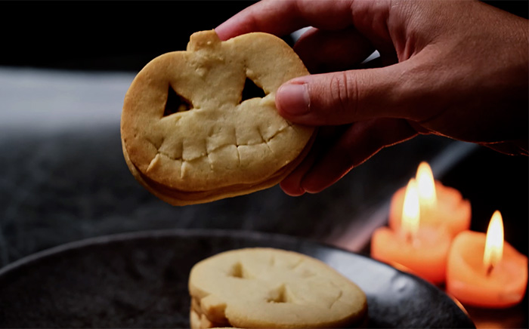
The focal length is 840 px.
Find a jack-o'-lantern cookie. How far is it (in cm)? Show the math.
Position in the image: (213, 119)
Opposite edges: (130, 169), (302, 65)
Size in the image = sqrt((302 - 130)^2 + (169 - 65)^2) = 201 px
Actual size: about 8.0 cm
Distance from the camera = focal length * actual size / size in the image = 840 * 8.0 / 201 = 33.4 cm
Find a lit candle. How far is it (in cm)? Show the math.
Position in the image: (413, 242)
Opposite edges: (406, 189), (436, 283)
Size in the image = sqrt((436 - 406)^2 + (283 - 189)^2) = 99 px
Actual size: about 5.3 cm
Distance from the camera = focal length * actual size / size in the image = 840 * 5.3 / 99 = 45.0 cm
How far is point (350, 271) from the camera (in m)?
0.427
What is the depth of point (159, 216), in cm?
55.1
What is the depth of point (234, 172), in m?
0.331
